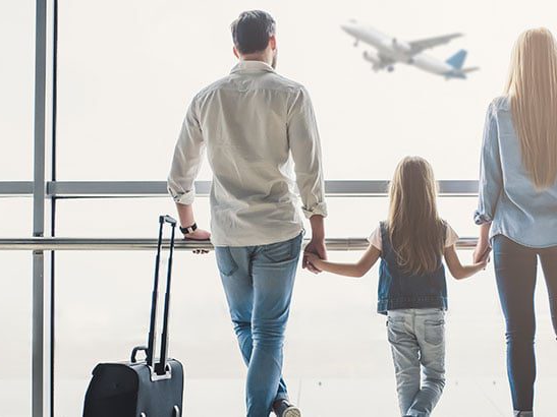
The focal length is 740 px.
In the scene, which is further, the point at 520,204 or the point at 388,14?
the point at 388,14

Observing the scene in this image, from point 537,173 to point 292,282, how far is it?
811 mm

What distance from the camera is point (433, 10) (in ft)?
11.4

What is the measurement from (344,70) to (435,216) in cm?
129

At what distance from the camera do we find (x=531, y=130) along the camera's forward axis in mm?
2193

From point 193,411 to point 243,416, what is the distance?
0.74ft

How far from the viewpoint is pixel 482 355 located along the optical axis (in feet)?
10.9

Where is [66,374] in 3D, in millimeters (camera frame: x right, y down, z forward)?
(-894, 705, 3164)

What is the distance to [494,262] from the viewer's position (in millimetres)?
2260

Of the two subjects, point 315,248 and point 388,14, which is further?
point 388,14

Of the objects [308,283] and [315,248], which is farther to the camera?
[308,283]

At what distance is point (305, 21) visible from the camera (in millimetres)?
3423

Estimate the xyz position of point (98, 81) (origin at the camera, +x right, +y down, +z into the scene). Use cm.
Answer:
(-81, -57, 336)

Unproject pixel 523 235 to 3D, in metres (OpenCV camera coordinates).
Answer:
(0.74, 0.08, 2.18)

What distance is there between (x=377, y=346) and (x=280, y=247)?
4.89 ft

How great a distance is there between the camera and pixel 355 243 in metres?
2.48

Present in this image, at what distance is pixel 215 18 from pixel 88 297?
1.41 m

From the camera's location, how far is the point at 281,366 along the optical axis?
2262 millimetres

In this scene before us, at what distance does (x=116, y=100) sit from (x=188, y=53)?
40 centimetres

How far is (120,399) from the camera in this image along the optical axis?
2.04 metres

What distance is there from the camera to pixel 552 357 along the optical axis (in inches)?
115
